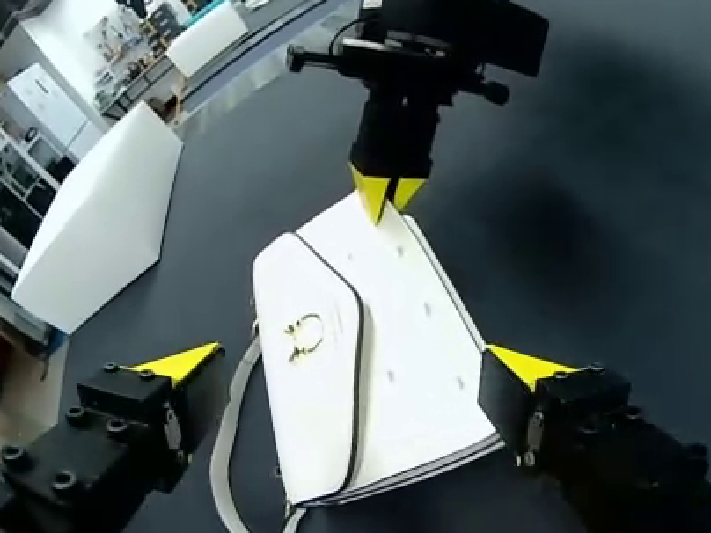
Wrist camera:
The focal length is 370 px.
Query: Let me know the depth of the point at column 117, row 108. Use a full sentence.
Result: The z-distance from the camera to the point at column 117, row 108 is 4359 millimeters.
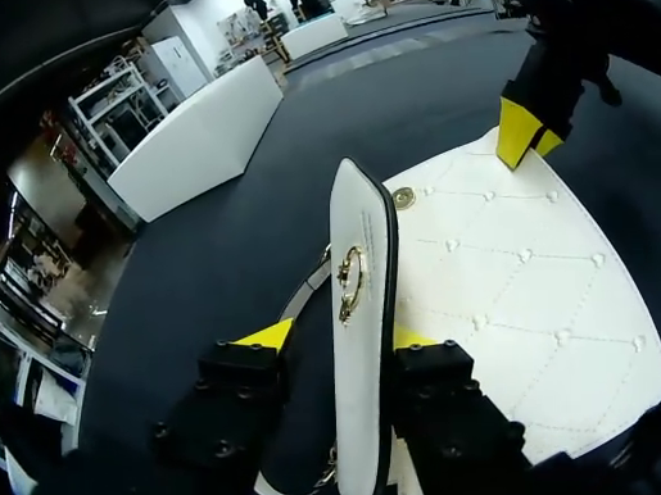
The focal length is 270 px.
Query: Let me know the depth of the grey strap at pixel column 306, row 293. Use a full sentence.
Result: The z-distance from the camera to the grey strap at pixel column 306, row 293 is 224 millimeters.
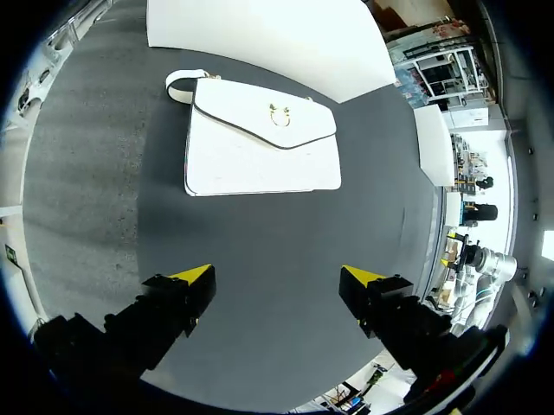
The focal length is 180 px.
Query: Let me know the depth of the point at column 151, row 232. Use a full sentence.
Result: The z-distance from the camera to the point at column 151, row 232 is 190 millimeters.
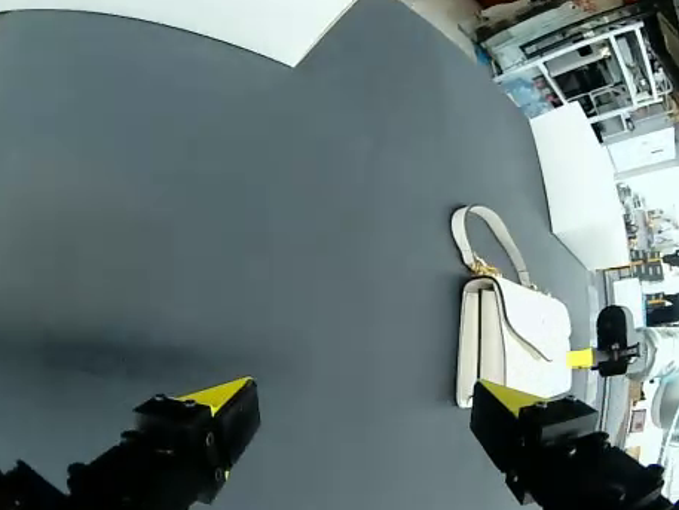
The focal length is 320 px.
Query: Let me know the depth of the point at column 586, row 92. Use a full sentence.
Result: The z-distance from the camera to the point at column 586, row 92 is 2673 millimeters.
